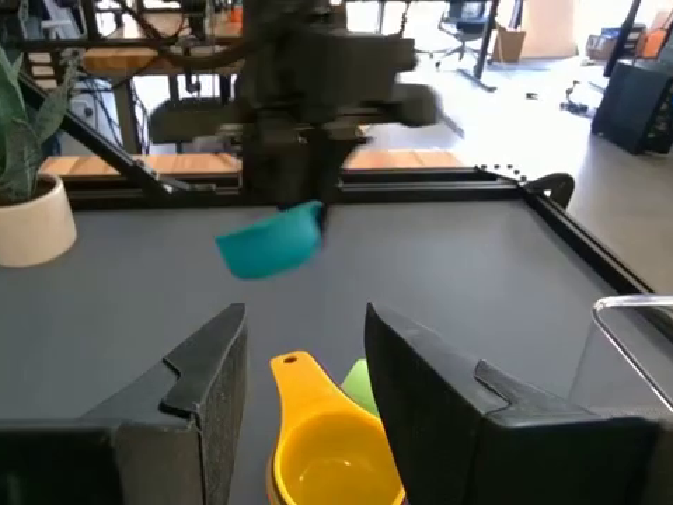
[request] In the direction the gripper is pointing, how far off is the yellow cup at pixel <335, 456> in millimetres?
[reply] 111
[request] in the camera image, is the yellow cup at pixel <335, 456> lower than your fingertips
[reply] yes
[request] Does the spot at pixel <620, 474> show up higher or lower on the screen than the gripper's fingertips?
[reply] lower
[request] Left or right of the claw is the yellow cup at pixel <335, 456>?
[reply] right
